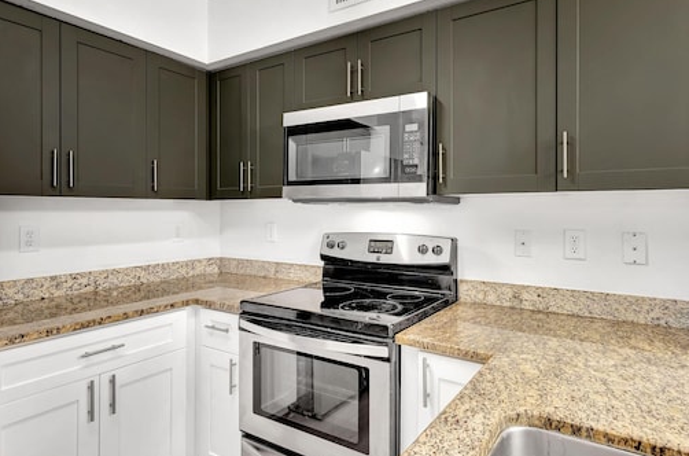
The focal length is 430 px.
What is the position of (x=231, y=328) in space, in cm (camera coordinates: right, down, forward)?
(-51, 46, 204)

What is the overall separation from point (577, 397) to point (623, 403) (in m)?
0.10

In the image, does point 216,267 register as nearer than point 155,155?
No

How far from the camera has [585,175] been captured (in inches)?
55.5

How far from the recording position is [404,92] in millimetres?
1811

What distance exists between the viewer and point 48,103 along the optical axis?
1.92 m

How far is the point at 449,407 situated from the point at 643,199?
1.21m

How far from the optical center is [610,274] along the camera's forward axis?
1.63 m

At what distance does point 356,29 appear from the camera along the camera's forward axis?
1958 millimetres

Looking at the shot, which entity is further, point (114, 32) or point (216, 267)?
point (216, 267)

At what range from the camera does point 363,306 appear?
1809mm

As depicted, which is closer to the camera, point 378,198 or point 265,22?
point 378,198

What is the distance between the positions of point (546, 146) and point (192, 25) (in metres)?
2.09

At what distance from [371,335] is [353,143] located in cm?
83

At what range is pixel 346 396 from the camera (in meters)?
1.64

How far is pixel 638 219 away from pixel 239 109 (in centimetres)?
202

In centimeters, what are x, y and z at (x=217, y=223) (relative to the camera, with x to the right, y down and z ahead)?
(-86, -4, 300)

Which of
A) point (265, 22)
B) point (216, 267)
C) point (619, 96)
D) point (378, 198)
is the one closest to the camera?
point (619, 96)

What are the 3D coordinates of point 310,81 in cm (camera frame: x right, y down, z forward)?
(-16, -72, 212)

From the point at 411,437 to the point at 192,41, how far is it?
2.33m

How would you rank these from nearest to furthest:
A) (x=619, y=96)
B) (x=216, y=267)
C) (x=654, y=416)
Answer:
(x=654, y=416) → (x=619, y=96) → (x=216, y=267)

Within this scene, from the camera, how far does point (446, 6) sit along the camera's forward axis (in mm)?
1712

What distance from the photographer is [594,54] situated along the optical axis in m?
1.38
